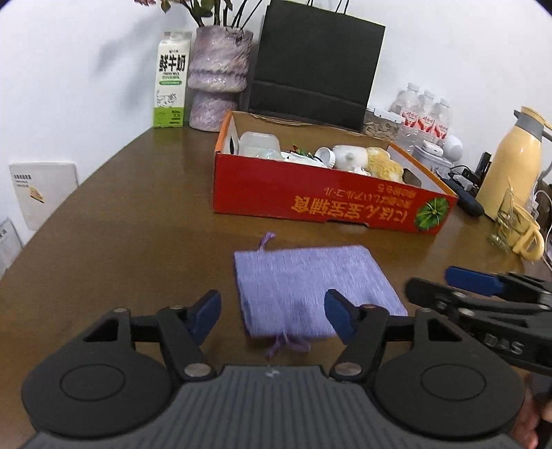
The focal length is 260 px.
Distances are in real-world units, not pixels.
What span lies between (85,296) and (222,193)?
16.7cm

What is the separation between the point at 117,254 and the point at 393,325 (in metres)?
0.223

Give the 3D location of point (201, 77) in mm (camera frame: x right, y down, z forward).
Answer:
(-146, -312, 443)

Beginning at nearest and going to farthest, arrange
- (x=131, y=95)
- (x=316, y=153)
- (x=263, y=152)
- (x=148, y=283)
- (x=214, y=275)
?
1. (x=148, y=283)
2. (x=214, y=275)
3. (x=263, y=152)
4. (x=316, y=153)
5. (x=131, y=95)

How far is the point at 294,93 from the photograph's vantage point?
485 millimetres

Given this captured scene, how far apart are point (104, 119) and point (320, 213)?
0.688 m

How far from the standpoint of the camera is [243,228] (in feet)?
0.874

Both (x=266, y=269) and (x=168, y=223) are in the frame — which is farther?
(x=168, y=223)

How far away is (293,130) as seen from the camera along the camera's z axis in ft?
1.450

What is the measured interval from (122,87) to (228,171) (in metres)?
0.571

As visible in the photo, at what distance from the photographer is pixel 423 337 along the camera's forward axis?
0.069 m

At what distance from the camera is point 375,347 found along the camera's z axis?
6.9cm

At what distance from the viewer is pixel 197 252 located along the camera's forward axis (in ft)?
0.744

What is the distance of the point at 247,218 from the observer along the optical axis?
0.922 feet

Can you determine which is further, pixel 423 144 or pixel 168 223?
pixel 423 144

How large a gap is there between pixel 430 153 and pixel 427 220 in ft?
1.191

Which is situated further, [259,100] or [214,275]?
[259,100]

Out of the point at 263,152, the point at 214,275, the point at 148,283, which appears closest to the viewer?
the point at 148,283

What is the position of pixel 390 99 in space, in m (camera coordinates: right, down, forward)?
(0.315, -0.355, 0.581)

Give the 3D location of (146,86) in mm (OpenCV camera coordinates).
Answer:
(-335, -381, 541)

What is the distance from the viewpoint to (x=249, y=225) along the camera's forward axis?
273 mm

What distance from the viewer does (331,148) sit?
46.5 cm

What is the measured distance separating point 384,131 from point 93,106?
796 mm
